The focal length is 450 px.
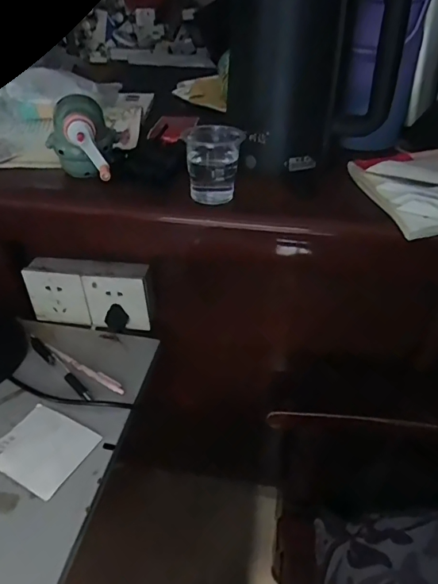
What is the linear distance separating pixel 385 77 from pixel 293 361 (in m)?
0.421

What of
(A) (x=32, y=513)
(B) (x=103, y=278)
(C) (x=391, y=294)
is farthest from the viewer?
(B) (x=103, y=278)

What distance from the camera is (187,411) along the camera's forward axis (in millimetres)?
840

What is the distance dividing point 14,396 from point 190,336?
0.317 m

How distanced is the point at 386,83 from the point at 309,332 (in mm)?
342

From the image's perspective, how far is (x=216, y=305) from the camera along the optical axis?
2.405 feet

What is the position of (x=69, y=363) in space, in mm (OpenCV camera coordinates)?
(-190, 90, 571)

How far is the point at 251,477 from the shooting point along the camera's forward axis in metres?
0.861

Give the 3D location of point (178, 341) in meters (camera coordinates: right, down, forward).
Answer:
(-0.070, 0.087, 0.788)

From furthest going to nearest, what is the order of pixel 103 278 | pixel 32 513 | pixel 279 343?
pixel 279 343, pixel 103 278, pixel 32 513

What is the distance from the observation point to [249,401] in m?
0.796

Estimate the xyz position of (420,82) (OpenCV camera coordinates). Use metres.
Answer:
(0.289, -0.300, 0.642)

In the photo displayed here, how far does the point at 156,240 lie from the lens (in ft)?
2.306

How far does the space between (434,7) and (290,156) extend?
31.6cm

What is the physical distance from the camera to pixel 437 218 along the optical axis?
41.6 centimetres

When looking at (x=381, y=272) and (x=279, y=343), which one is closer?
(x=381, y=272)

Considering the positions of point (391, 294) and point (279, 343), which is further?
point (279, 343)

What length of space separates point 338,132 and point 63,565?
1.774ft

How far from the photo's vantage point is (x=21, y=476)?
1.479ft

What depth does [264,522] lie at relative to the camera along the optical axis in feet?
3.070

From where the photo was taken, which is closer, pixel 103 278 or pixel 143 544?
pixel 103 278

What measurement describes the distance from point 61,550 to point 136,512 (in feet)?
1.388

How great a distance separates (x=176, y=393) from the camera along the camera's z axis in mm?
832
